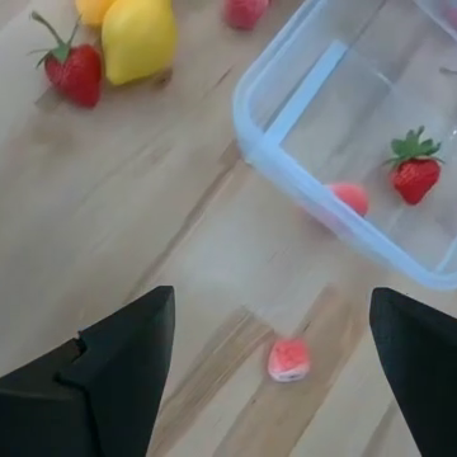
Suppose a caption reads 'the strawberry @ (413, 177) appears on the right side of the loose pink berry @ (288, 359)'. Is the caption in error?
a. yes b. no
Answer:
b
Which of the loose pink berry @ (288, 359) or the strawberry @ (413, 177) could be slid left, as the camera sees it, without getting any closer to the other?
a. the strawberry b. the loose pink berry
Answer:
b
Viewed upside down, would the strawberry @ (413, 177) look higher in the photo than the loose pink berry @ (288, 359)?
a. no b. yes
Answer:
a
